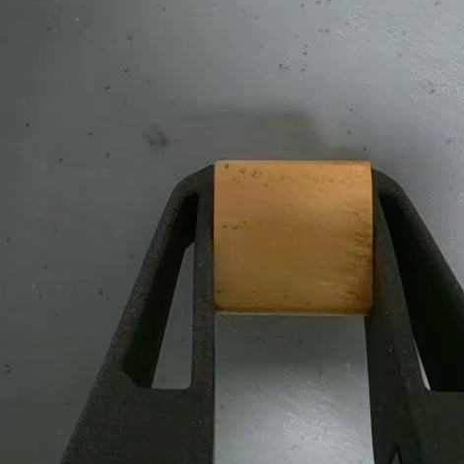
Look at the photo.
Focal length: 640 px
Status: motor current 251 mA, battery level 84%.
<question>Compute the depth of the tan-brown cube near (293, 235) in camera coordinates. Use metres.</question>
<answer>About 0.119 m.</answer>
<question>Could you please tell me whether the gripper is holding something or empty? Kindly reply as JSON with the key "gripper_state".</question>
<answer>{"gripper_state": "holding something"}</answer>
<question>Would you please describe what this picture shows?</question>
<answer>A yellowish-brown block sits between the two black fingers of a gripper, above a grey surface scattered with small dark specks.</answer>
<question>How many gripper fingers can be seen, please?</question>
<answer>Two gripper fingers.</answer>
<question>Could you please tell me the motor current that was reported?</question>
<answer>The reported motor current is 251 mA.</answer>
